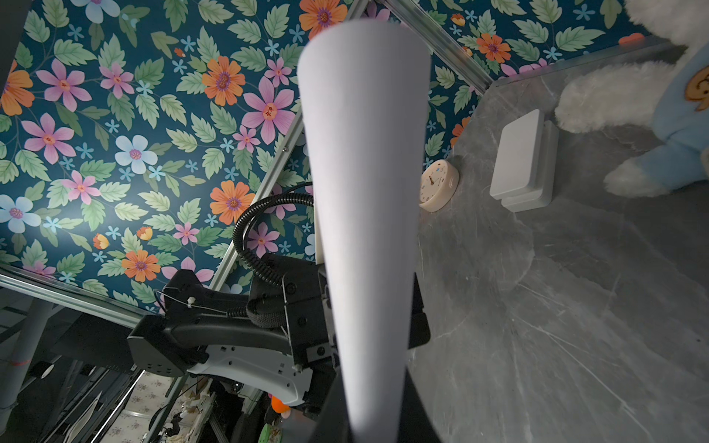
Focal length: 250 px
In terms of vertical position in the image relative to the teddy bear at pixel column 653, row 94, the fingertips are further down.
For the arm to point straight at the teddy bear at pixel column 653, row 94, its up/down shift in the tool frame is 78 mm up.
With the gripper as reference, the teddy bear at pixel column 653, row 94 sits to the right.
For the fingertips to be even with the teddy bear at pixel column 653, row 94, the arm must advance 226 mm.
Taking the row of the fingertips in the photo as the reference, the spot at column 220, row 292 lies above it.
